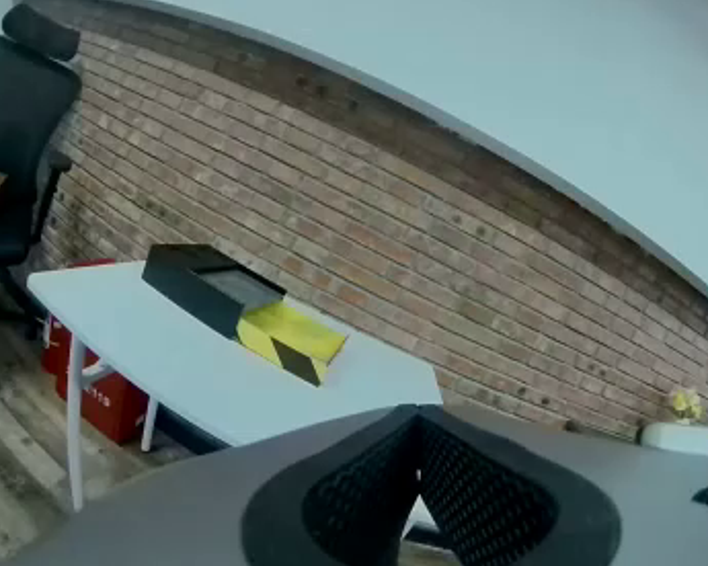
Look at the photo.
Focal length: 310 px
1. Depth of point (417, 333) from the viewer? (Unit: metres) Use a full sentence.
Relative to the camera, point (417, 333) sits at a depth of 0.950 metres.
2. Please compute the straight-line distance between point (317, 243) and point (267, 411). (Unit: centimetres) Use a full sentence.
Going straight from point (317, 243) to point (267, 411) covers 58.2 centimetres.
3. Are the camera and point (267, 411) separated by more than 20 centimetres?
Yes.
